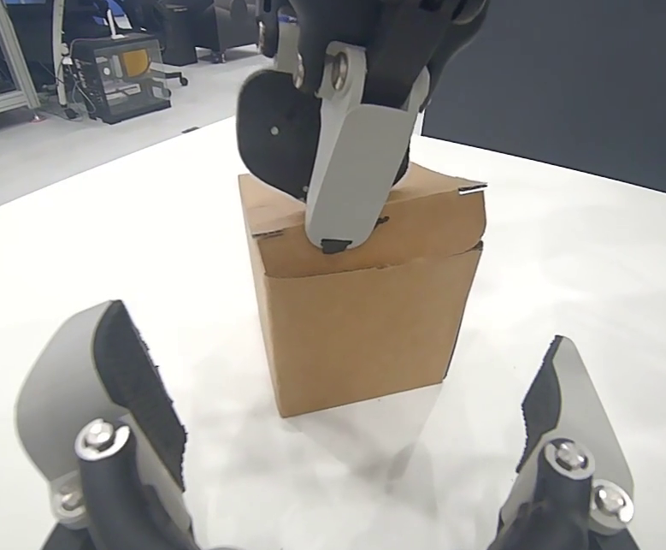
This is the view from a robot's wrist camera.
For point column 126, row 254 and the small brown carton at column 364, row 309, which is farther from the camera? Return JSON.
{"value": "point column 126, row 254"}

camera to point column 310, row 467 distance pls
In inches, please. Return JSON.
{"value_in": 6.4}

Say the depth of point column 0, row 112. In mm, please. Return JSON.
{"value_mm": 2897}

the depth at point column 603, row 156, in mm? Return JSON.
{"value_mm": 881}

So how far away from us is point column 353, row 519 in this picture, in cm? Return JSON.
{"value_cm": 14.5}

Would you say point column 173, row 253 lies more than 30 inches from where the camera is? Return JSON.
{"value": false}

